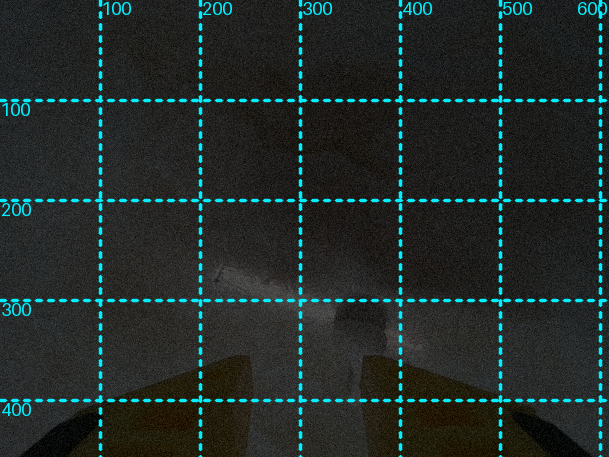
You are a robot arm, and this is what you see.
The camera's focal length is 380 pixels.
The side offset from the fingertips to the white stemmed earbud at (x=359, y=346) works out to 0.6 inches right.
